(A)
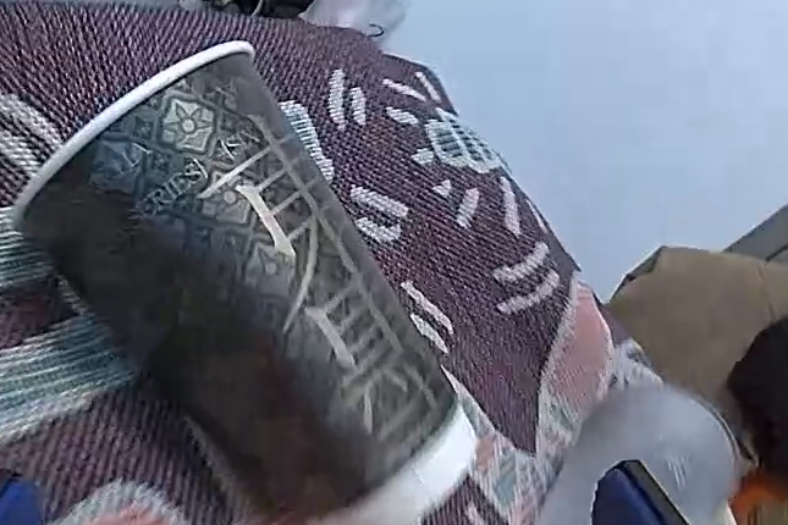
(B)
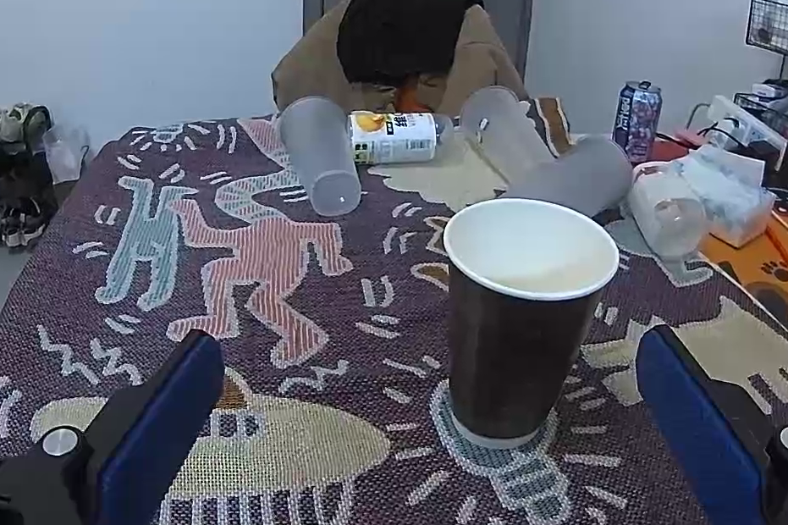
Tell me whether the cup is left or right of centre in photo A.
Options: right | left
left
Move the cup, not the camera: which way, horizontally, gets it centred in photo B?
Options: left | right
left
